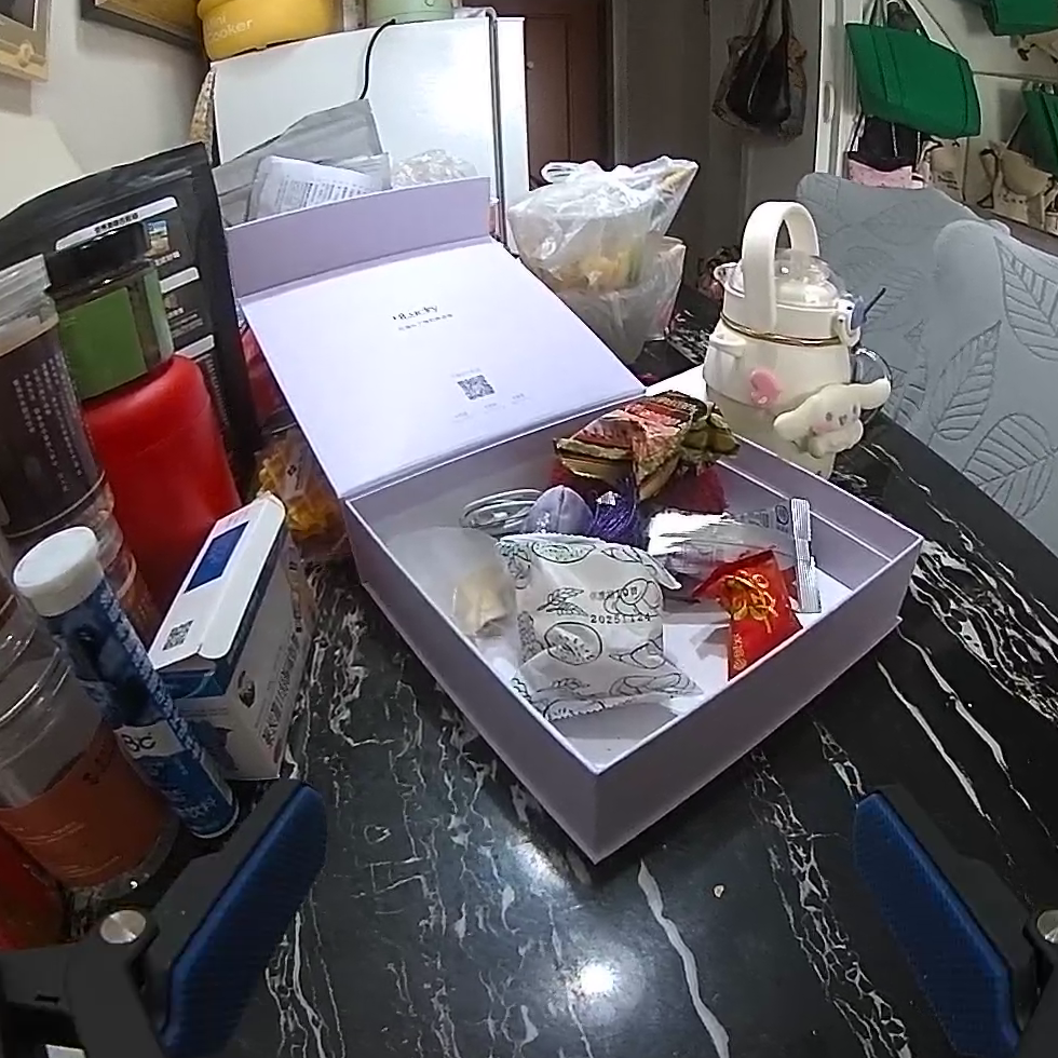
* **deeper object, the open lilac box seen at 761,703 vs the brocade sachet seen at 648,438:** the brocade sachet
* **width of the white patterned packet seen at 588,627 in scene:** 6.4 centimetres
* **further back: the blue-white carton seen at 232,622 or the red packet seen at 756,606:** the red packet
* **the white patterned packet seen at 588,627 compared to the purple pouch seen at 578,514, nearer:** the white patterned packet
